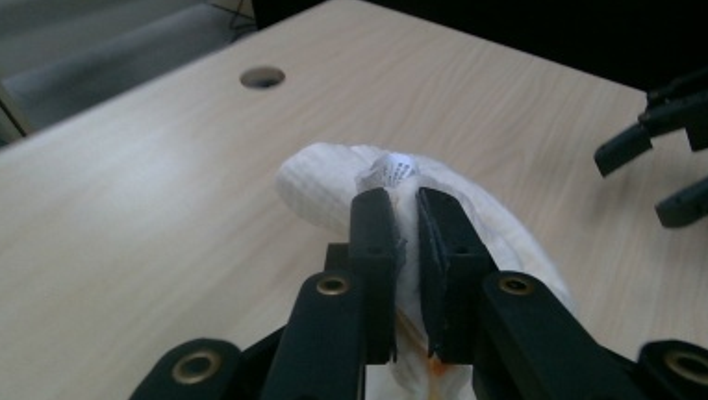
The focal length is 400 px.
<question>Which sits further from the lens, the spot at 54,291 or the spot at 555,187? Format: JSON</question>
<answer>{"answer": "spot at 555,187"}</answer>
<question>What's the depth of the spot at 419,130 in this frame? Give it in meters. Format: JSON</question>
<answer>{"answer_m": 0.383}</answer>
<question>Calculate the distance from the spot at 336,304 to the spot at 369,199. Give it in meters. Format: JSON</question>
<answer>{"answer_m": 0.046}</answer>
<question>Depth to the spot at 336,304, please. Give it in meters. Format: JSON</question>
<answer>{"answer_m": 0.066}</answer>
